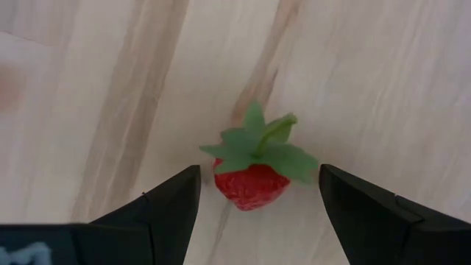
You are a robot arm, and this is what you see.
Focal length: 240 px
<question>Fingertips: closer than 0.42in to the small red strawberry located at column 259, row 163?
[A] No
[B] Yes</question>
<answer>[A]</answer>
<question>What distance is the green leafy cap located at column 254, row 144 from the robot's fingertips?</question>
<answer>2.5cm</answer>
